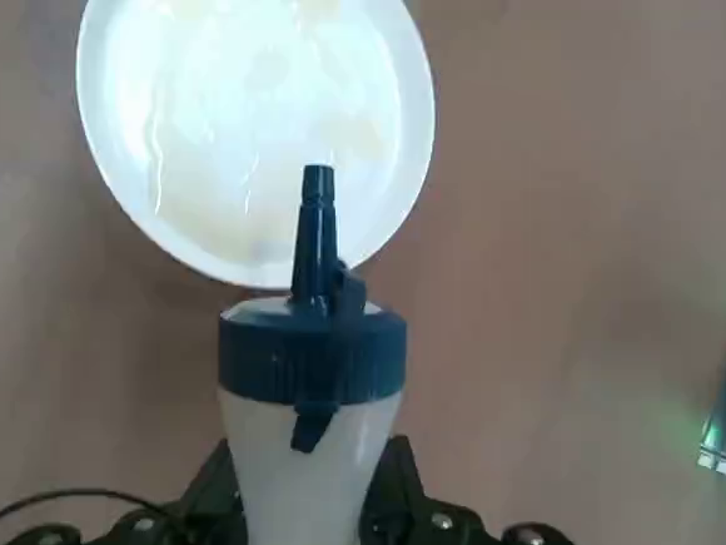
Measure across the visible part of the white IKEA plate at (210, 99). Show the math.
Real size ≈ 17.7 cm
Opposite edges: (89, 144), (432, 144)
Apparent size = 432 - 89 = 343 px
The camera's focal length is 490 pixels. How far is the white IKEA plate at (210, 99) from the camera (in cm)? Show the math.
Depth = focal length * real size / apparent size = 490 * 17.7 / 343 = 25.3 cm
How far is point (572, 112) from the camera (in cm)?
34.8
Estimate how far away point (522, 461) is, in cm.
39.0
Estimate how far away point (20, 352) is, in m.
0.234
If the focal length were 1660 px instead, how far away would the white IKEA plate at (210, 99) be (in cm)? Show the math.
Depth = focal length * real size / apparent size = 1660 * 17.7 / 343 = 85.7 cm
